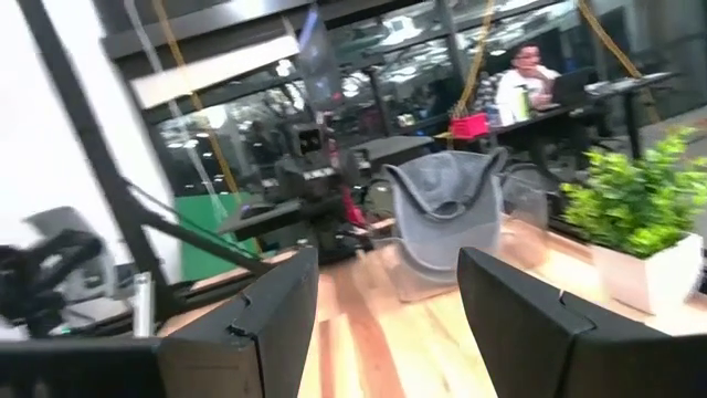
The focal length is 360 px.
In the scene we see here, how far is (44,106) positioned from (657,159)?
3.611 m

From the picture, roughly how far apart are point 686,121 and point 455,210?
13.802 feet

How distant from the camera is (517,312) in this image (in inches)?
2.90

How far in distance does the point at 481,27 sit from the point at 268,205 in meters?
3.359

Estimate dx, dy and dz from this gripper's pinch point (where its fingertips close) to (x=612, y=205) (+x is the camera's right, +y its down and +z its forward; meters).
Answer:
(0.232, -0.015, 0.232)

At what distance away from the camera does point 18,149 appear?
2.481 meters

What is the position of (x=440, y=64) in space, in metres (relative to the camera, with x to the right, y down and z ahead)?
(0.810, -1.397, 3.660)

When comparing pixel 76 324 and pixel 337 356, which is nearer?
pixel 337 356

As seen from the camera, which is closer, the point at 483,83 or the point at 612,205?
the point at 612,205

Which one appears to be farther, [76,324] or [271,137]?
[271,137]

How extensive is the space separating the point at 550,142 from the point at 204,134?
3295 mm

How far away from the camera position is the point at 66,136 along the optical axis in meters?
2.743

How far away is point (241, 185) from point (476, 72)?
2.691 meters

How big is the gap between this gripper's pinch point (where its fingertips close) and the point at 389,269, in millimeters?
487

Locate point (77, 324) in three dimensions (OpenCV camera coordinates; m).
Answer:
(-0.612, 0.266, 0.763)

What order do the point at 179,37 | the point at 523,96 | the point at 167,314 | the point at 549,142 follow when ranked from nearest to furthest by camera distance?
1. the point at 167,314
2. the point at 523,96
3. the point at 549,142
4. the point at 179,37

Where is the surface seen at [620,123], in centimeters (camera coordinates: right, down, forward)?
(240.3, -72.1, 328.6)

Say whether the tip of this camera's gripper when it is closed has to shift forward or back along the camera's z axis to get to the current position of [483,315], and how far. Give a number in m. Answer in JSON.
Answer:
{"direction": "back", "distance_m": 0.021}

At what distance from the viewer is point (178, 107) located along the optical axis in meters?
3.598

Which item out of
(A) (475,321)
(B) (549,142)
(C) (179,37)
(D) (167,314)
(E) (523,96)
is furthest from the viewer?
(C) (179,37)

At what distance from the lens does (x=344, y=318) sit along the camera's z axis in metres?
0.531

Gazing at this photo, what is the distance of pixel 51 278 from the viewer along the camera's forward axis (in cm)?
71.8

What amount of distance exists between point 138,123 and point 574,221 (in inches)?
155.83

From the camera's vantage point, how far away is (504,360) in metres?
0.080

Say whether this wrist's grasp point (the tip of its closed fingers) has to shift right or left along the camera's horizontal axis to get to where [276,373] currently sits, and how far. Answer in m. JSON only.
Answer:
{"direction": "left", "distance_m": 0.027}

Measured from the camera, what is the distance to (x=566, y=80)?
2.612m

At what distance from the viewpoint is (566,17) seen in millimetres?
3544
